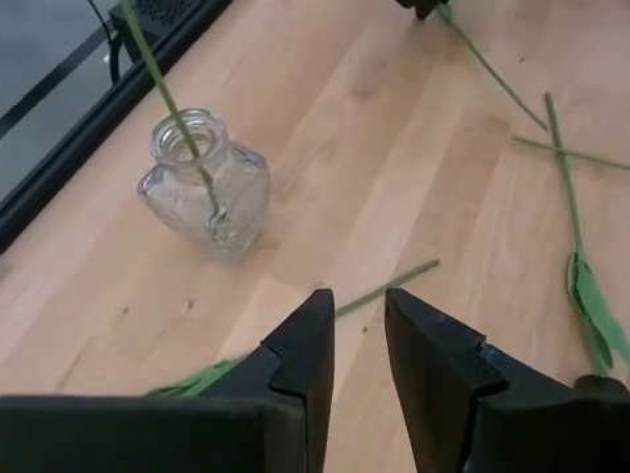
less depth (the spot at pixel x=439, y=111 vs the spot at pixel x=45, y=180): the spot at pixel x=45, y=180
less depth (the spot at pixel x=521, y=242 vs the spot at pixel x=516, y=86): the spot at pixel x=521, y=242
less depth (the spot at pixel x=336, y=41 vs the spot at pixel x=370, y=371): the spot at pixel x=370, y=371
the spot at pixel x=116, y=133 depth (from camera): 42 centimetres
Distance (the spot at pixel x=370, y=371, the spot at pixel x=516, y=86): 34 centimetres
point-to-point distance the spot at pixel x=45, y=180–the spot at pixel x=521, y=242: 42 centimetres
